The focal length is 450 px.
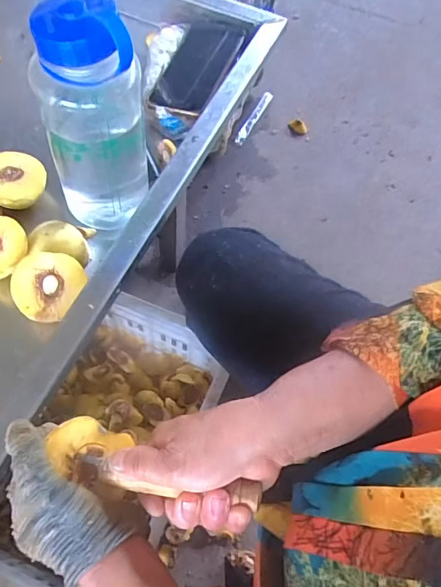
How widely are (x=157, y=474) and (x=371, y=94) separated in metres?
1.217

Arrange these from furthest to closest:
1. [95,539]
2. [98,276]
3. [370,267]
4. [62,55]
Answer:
[370,267], [98,276], [62,55], [95,539]

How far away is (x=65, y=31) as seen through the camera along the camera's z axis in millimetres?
325

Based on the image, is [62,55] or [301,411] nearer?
[301,411]

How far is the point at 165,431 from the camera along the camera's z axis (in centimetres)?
30.4

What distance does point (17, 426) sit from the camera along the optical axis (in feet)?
1.010

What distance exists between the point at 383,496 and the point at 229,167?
0.919 meters

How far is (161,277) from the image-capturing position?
92.4 cm

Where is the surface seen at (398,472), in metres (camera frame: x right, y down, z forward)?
(0.101, 0.103, 0.262)

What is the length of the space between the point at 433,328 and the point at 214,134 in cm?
31.5

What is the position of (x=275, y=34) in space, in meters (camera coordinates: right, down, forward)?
(0.068, -0.328, 0.599)

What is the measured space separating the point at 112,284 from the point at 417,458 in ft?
0.931

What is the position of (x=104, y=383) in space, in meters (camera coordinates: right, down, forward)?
(-0.169, 0.130, 0.643)

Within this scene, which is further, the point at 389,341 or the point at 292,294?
the point at 292,294

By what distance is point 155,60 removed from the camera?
23.91 inches

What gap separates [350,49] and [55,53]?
1202mm

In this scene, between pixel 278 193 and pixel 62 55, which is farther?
pixel 278 193

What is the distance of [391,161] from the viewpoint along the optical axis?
1.120 meters

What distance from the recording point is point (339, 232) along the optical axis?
39.86 inches

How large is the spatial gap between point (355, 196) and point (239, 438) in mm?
896

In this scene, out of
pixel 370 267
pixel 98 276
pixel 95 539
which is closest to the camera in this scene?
pixel 95 539

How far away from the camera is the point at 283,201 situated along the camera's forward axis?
3.401 feet

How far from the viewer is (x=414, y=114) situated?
118.6 centimetres
